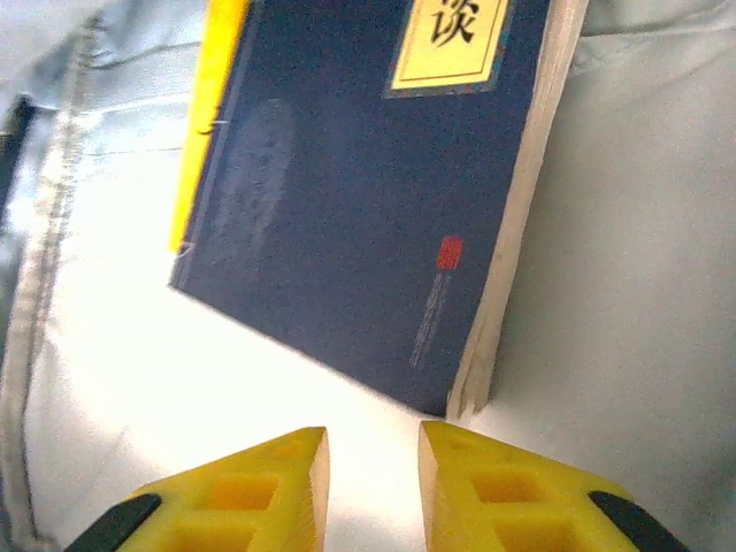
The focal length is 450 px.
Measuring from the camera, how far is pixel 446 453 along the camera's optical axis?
0.08 m

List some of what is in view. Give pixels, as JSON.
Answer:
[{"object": "red stamp", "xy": [451, 251]}, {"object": "dark blue book", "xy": [345, 196]}]

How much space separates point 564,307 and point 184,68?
222mm

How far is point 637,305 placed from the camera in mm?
106

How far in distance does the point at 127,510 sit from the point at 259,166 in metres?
0.11

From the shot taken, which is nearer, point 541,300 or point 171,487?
point 171,487

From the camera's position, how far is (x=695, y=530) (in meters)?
0.10

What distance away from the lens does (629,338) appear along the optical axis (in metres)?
0.11

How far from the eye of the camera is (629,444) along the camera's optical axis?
103 mm

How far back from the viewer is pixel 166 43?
9.65 inches

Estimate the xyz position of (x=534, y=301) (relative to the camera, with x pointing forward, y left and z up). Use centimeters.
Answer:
(11.8, -4.3, -0.7)

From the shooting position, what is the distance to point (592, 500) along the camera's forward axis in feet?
0.20

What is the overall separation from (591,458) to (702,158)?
0.07 meters

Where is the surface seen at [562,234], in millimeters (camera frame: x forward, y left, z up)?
(116, -50, 11)

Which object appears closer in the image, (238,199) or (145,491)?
(145,491)

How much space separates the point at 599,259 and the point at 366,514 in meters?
0.11

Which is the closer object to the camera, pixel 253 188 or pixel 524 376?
pixel 524 376

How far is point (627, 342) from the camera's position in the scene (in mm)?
106
